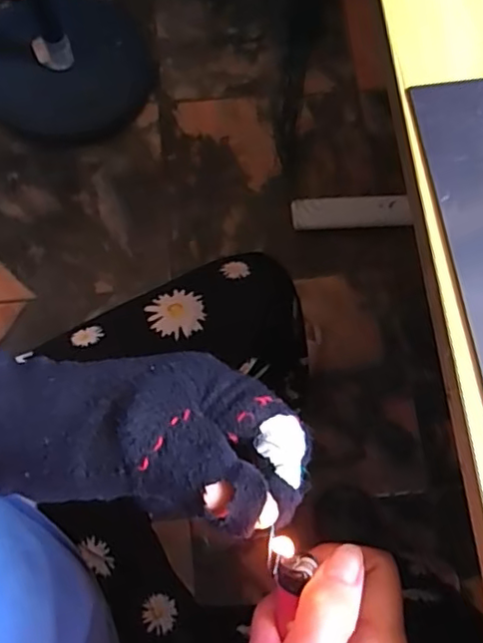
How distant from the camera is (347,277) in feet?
3.623

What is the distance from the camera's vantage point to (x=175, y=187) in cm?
119.0

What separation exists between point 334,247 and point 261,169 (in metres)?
0.211

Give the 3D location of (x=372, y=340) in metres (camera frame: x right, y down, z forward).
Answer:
(0.246, 0.037, 1.090)

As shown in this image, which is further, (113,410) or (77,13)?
(77,13)

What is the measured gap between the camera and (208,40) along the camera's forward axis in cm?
128.5

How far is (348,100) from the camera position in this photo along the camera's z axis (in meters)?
1.231

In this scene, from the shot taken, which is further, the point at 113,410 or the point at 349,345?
the point at 349,345

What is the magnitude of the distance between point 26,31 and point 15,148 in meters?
0.225

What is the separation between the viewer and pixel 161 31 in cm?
128.2

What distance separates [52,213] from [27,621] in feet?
3.007

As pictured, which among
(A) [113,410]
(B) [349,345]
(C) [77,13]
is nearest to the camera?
(A) [113,410]

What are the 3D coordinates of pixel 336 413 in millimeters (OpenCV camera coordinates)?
(177, 169, 1074)

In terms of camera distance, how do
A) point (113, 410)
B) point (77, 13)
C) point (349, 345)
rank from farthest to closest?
1. point (77, 13)
2. point (349, 345)
3. point (113, 410)

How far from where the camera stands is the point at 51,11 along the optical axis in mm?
1262

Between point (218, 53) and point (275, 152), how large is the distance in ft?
0.904

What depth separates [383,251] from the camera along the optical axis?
3.597 ft

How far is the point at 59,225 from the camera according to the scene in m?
1.137

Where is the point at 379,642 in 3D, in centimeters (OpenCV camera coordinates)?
(5.6, 12.9, 23.1)

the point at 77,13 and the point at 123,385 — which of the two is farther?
the point at 77,13

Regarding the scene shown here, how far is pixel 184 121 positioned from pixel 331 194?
33.5 cm

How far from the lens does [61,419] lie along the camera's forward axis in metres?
0.232

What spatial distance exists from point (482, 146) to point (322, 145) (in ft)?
3.200
